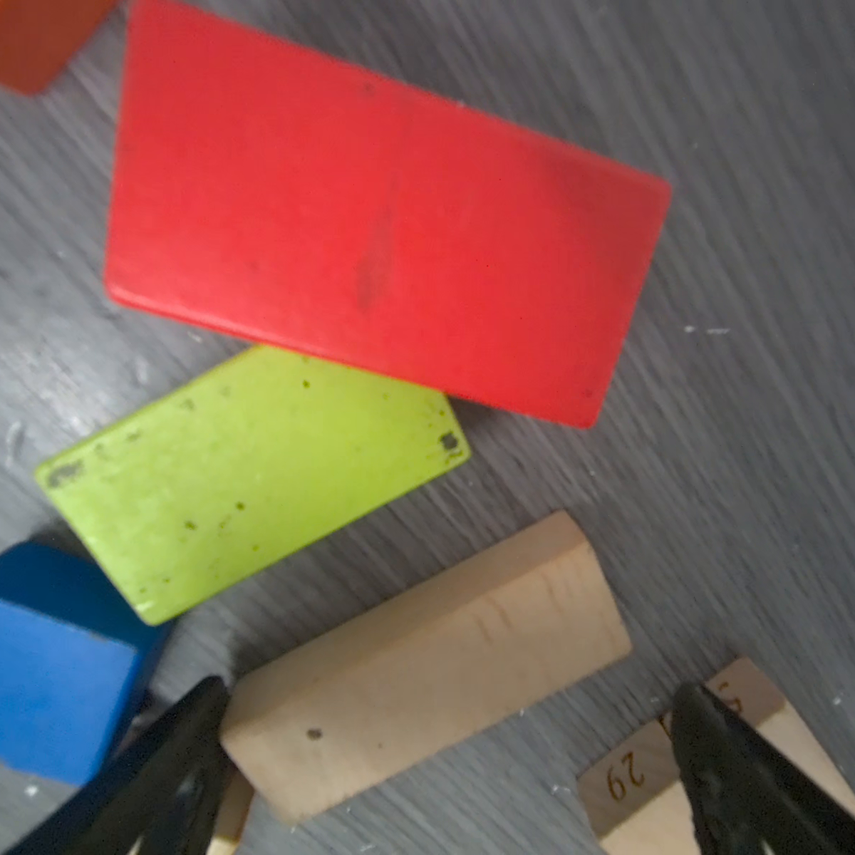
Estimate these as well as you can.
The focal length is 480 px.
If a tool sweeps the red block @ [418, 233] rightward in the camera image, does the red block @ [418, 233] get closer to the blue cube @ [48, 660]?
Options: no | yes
no
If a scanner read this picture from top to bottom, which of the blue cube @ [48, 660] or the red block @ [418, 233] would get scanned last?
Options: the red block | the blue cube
the blue cube
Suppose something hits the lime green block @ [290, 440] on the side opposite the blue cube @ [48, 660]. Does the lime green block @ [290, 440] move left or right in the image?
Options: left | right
left
